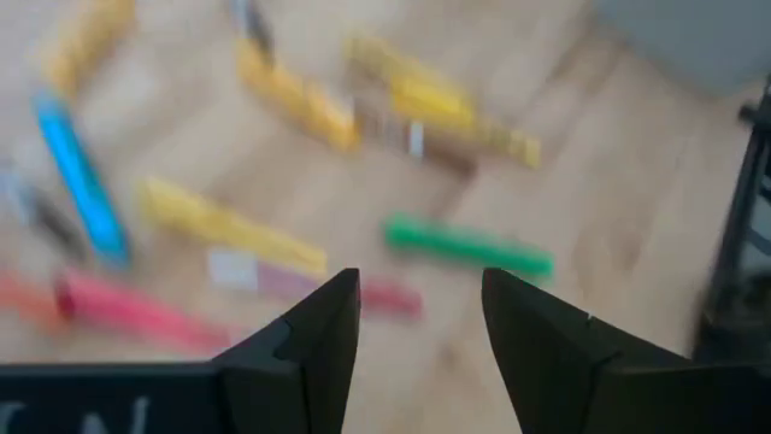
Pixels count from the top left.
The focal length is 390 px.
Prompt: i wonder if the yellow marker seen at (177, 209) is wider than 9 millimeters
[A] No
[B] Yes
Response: B

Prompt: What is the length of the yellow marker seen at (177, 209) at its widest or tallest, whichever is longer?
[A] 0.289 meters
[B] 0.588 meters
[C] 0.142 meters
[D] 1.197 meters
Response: C

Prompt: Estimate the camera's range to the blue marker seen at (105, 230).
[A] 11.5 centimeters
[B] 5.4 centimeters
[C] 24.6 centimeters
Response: C

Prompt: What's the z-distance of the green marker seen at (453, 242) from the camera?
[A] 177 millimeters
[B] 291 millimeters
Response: B

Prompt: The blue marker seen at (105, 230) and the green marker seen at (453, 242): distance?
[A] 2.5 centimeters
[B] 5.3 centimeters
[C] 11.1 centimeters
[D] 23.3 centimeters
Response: D

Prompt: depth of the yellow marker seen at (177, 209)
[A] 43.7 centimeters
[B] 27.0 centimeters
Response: B

